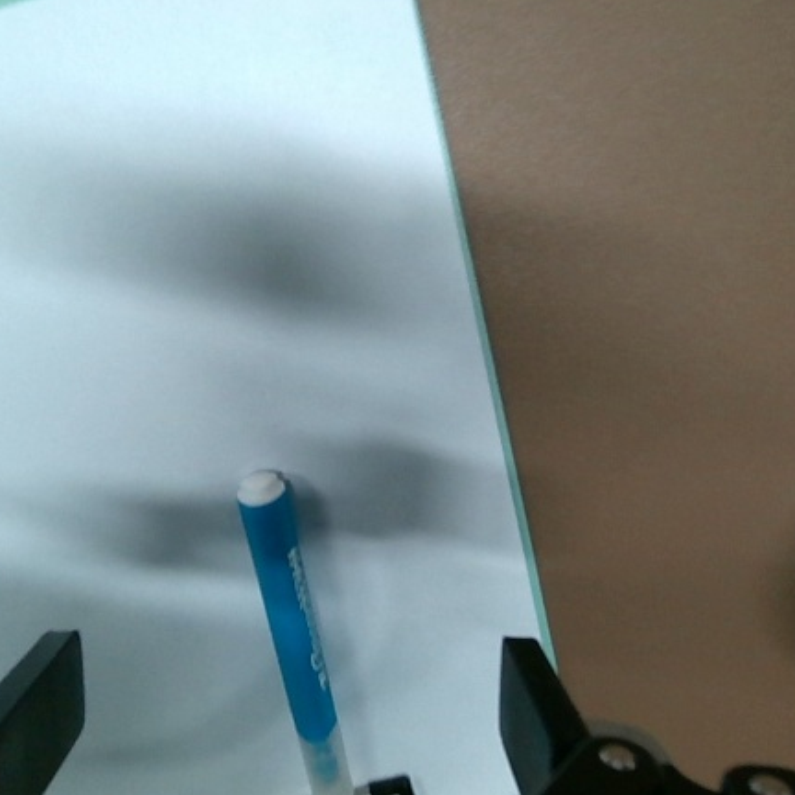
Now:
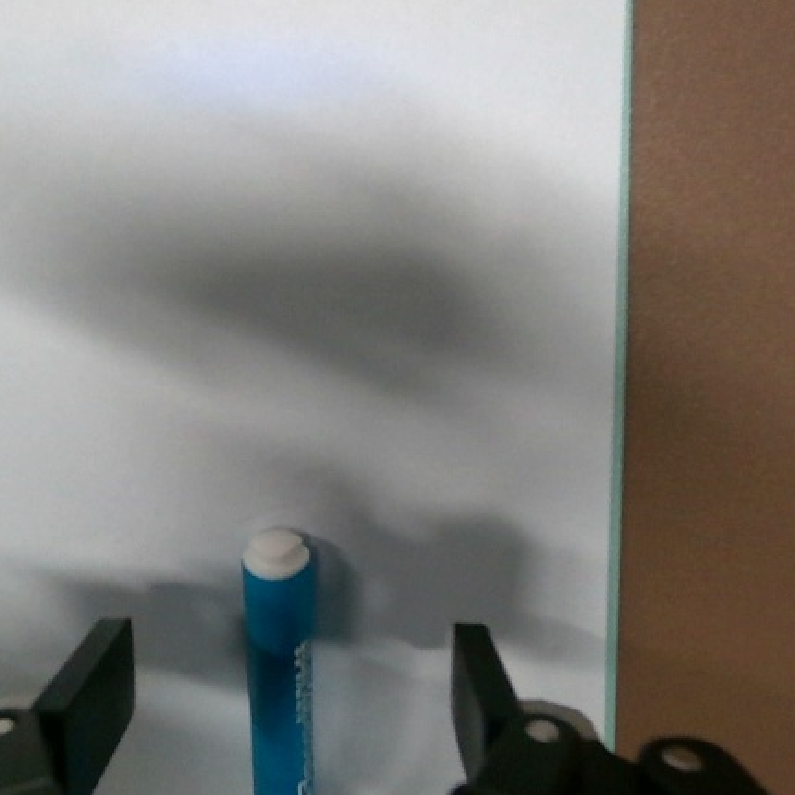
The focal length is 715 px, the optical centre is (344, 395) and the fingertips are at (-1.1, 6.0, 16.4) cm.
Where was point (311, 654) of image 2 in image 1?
[301, 556]
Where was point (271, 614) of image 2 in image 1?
[264, 532]
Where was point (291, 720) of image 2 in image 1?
[295, 609]
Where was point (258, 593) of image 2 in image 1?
[251, 517]
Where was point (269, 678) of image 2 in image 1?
[272, 578]
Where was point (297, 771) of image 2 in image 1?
[307, 647]
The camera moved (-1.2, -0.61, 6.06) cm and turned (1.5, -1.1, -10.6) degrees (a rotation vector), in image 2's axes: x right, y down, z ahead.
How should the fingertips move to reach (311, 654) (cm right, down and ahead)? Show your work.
In image 1: (301, 556)
Lens distortion: small
Without the rotation = (301, 556) rotated by (-1.5, 1.1, 10.6) degrees = (284, 566)
Disparity in y = 566 − 654 = -88 px
Pixels from centre = 566 − 395 = 171 px
Depth = (focal length × move down − pixels from centre × move ahead) / disparity = (715 × (-0.61) − 171 × 6.06) / (-88) = (-436.15 − 1036.26) / (-88) = -1472.41 / (-88) = 16.7 cm
Right of the camera = (x − centre x) × depth / focal length = (311 − 344) × 16.7 / 715 = -0.8 cm
Down from the camera = (y − centre y) × depth / focal length = (654 − 395) × 16.7 / 715 = 6.0 cm
From the fingertips = (right, down, depth) − fingertips = (-0.8, 6.0, 16.7) − (-1.1, 6.0, 16.4) = (0.3, 0.0, 0.3) cm
If I closed now, would that point be between the fingertips? yes
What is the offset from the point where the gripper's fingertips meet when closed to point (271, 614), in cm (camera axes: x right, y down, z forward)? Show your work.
In image 1: (264, 532)
Lens distortion: small
Without the rotation = (264, 532) rotated by (-1.5, 1.1, 10.6) degrees = (252, 535)
Disparity in y = 535 − 614 = -79 px
Pixels from centre = 535 − 395 = 140 px
Depth = (focal length × move down − pixels from centre × move ahead) / disparity = (715 × (-0.61) − 140 × 6.06) / (-79) = (-436.15 − 848.4) / (-79) = -1284.55 / (-79) = 16.3 cm
Right of the camera = (x − centre x) × depth / focal length = (271 − 344) × 16.3 / 715 = -1.7 cm
Down from the camera = (y − centre y) × depth / focal length = (614 − 395) × 16.3 / 715 = 5.0 cm
From the fingertips = (right, down, depth) − fingertips = (-1.7, 5.0, 16.3) − (-1.1, 6.0, 16.4) = (-0.6, -1.0, -0.1) cm
If I closed now, would that point be between the fingertips? yes
